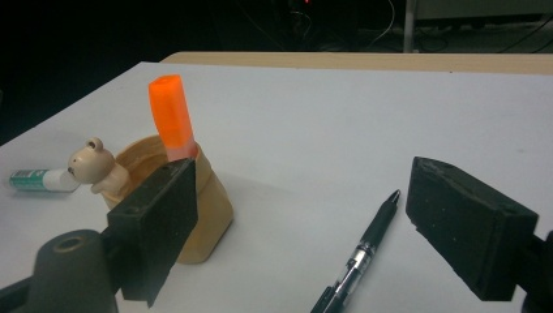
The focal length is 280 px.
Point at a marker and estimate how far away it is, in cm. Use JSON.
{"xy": [170, 118], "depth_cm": 16.8}
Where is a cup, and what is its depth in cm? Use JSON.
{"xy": [210, 210], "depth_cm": 20.2}
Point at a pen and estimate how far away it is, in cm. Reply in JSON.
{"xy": [365, 252], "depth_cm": 18.2}
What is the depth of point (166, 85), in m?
0.162
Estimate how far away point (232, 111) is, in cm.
37.4
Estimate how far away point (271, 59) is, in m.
0.524
